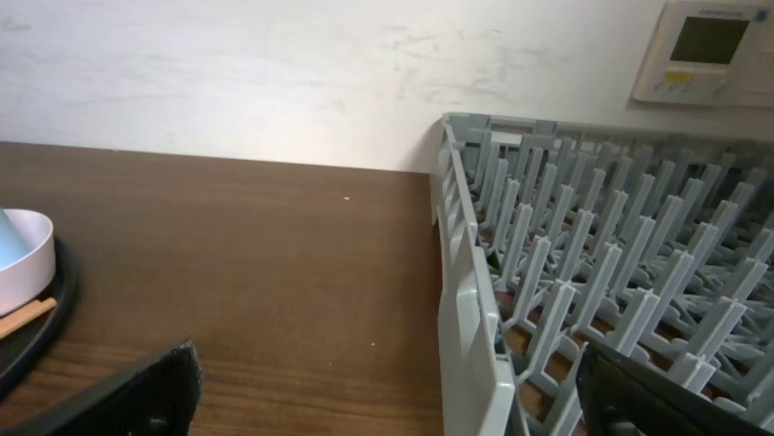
Estimate how much forward motion is left before the fingertips draw level with the round black tray at pixel <28, 343>. Report lengths in cm.
15.1 cm.
How far do I need to slide sideways to line up with the round black tray at pixel <28, 343> (cm)?
26.6 cm to the left.
